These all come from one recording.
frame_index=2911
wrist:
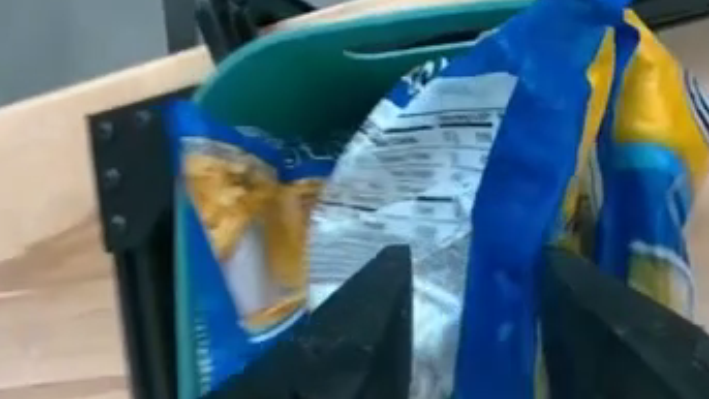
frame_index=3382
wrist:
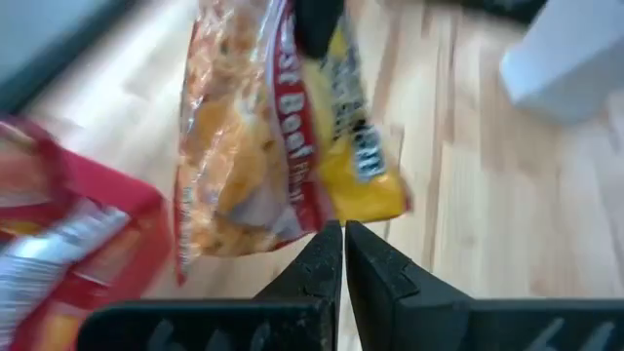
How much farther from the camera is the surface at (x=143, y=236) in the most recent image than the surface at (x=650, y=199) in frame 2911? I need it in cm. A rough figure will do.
7cm
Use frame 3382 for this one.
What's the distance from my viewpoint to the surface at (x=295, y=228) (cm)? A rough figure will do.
13cm
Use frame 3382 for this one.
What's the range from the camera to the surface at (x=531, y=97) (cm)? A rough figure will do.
38cm
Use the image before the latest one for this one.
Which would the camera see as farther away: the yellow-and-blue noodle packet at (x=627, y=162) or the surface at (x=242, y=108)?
the surface at (x=242, y=108)
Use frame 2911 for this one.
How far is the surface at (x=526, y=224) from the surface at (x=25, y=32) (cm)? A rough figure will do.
162cm
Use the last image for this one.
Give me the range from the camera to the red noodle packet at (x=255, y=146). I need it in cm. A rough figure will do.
11cm
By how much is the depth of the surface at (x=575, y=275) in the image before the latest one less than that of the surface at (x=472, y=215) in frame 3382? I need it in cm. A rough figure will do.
21cm
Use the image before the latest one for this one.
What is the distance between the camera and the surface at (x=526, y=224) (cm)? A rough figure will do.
11cm
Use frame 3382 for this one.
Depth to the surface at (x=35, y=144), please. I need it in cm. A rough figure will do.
18cm
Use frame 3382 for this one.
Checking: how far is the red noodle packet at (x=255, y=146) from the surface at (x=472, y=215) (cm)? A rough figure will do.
26cm
